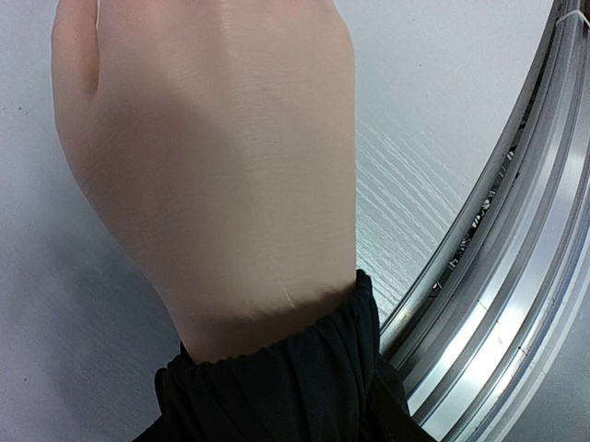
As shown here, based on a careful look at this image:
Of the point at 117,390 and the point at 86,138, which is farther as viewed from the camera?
the point at 117,390

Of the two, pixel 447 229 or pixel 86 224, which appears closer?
pixel 86 224

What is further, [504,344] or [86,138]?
[504,344]

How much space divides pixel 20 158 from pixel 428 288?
0.186 meters

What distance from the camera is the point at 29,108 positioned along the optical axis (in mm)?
100

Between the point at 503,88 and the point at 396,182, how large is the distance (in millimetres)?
99

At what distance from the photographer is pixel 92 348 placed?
102 mm

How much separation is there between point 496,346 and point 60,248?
0.197 metres

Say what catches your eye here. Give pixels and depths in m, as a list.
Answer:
- dark sleeve [277,388]: 0.054 m

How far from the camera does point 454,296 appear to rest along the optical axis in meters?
0.123

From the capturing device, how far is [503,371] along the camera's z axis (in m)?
0.119

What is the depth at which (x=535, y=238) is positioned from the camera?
125 millimetres

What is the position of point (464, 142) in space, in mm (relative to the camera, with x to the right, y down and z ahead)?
(86, -35, 132)

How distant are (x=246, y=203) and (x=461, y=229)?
0.111 meters

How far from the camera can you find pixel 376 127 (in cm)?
12.4

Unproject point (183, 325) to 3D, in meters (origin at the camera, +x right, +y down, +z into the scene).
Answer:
(-0.024, 0.026, 0.068)

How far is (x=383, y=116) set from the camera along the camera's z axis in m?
0.125

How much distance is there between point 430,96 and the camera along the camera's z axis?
130 mm
